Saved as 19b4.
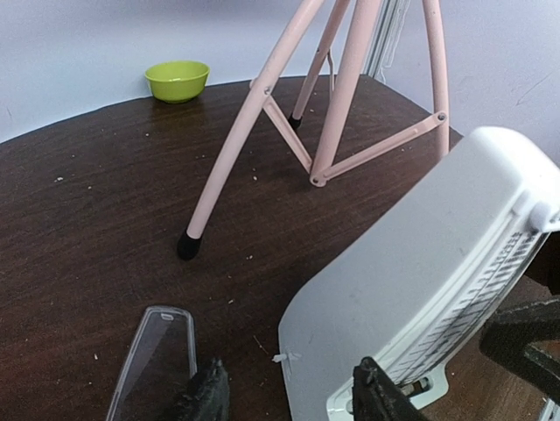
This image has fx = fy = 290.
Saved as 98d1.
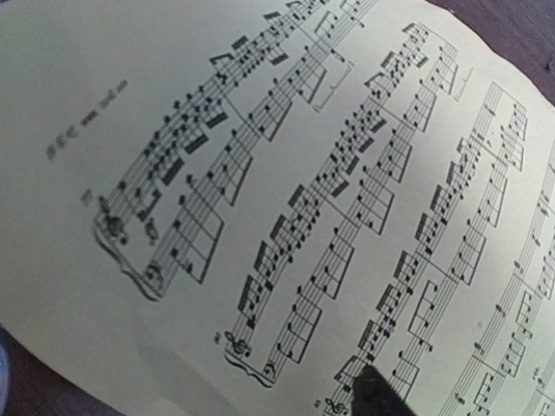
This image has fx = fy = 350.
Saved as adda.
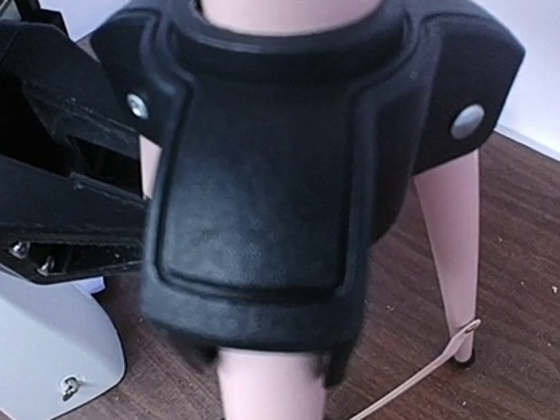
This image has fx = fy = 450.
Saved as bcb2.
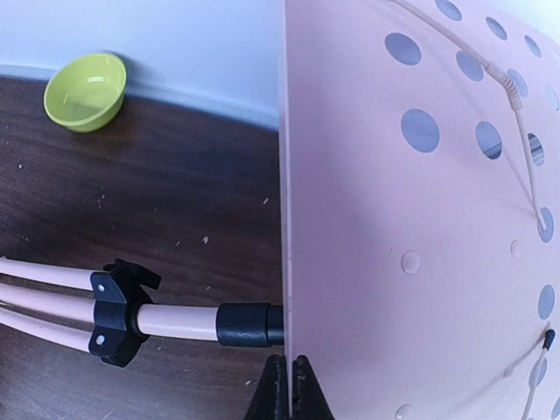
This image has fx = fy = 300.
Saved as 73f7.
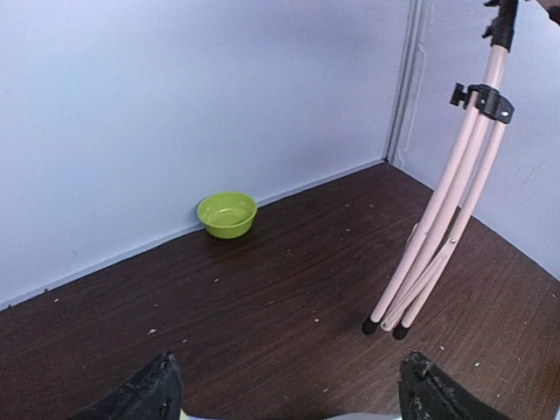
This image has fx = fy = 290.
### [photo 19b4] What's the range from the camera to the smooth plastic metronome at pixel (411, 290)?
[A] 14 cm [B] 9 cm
B

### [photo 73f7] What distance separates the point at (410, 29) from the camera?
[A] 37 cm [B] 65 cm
B

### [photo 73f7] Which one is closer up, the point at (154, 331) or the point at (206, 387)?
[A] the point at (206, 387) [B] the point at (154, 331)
A

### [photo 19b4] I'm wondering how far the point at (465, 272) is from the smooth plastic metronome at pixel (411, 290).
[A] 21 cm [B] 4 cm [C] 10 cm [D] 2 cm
D

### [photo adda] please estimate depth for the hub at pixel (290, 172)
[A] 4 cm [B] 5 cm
A

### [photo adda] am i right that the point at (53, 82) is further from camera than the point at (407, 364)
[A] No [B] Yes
A

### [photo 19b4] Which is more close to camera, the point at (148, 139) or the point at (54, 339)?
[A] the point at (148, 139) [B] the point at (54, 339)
B

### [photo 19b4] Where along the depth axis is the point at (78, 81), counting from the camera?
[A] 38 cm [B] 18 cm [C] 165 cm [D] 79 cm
A

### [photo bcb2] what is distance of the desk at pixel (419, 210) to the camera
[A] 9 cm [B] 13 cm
B

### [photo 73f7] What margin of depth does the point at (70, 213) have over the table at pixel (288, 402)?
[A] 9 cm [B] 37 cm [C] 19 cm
A

